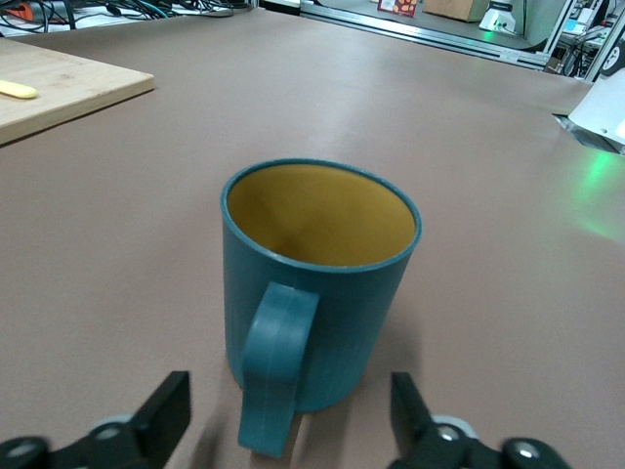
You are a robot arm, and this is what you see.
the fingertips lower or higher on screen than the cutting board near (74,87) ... lower
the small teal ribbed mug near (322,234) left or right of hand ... right
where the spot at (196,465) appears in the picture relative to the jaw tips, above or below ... below
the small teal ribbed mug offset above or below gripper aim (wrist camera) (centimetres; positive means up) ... 6.1
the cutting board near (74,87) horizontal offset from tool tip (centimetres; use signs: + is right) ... -26.4
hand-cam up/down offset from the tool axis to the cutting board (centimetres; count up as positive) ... 21.0
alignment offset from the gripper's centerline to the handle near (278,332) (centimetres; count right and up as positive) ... [-0.1, 3.9]
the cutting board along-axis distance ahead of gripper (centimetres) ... 28.1
